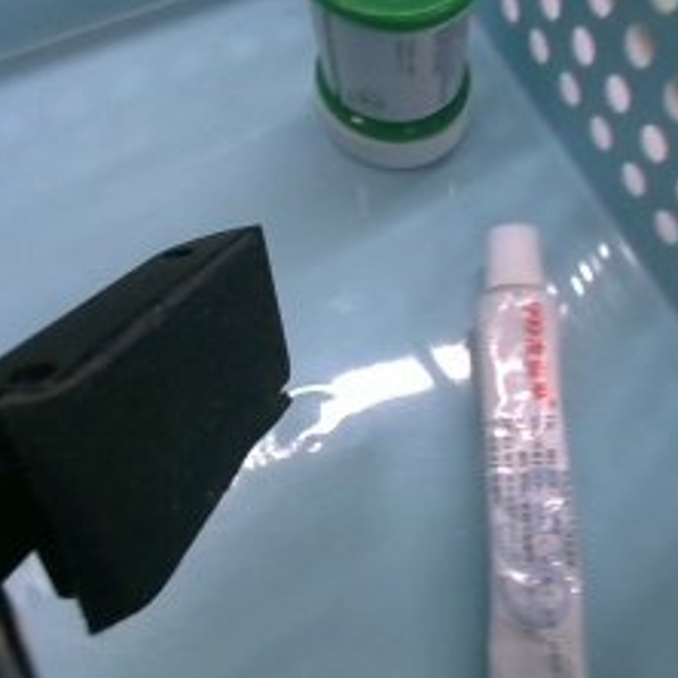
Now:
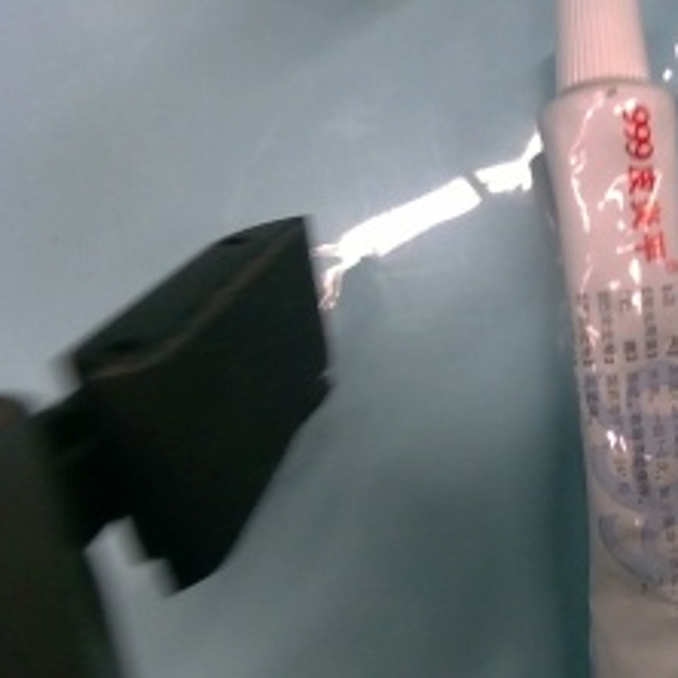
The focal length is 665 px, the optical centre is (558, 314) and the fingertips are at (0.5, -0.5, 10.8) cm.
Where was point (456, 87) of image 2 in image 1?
[417, 285]
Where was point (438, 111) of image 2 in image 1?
[404, 301]
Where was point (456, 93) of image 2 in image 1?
[417, 289]
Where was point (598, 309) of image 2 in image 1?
[502, 430]
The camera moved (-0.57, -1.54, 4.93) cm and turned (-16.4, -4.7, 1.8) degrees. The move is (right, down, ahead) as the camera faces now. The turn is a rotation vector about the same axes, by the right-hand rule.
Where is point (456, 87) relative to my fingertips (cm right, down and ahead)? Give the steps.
Match in image 1: (417, 285)
Lens distortion: small
Corrected for the turn = (417, 285) rotated by (16.4, 4.7, -1.8) degrees = (463, 92)
Shift in x = 463 - 456 = 7 px, too small to triangulate
Depth by eye ≈ 11.5 cm
Right of the camera = (x - centre x) * depth / focal length = (456 - 558) * 11.5 / 665 = -1.8 cm
Down from the camera = (y - centre y) * depth / focal length = (87 - 314) * 11.5 / 665 = -3.9 cm
From the fingertips = (right, down, depth) - fingertips = (-1.8, -3.9, 11.5) - (0.5, -0.5, 10.8) = (-2.3, -3.4, 0.7) cm
Is that point where the fingertips would close? no
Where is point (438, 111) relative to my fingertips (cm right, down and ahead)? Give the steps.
Match in image 1: (404, 301)
Lens distortion: small, but the point shifts too little to triangulate reliably
Depth by eye ≈ 11.4 cm
Right of the camera = (x - centre x) * depth / focal length = (438 - 558) * 11.4 / 665 = -2.1 cm
Down from the camera = (y - centre y) * depth / focal length = (111 - 314) * 11.4 / 665 = -3.5 cm
From the fingertips = (right, down, depth) - fingertips = (-2.1, -3.5, 11.4) - (0.5, -0.5, 10.8) = (-2.6, -3.0, 0.6) cm
Is that point where the fingertips would close? no
